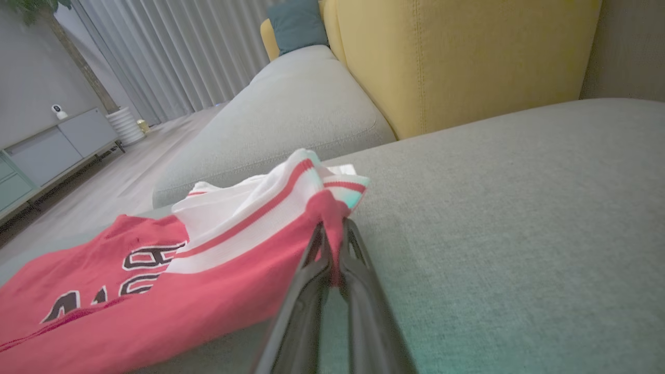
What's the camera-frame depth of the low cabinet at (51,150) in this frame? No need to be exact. Looks like 77 in.
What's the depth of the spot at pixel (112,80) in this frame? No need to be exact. Looks like 119 in.
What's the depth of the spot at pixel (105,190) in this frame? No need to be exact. Looks like 71 in.
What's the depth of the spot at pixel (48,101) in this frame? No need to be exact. Looks like 88 in.
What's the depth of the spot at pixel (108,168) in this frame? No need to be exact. Looks like 92 in.
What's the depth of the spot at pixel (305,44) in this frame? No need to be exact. Looks like 89 in.
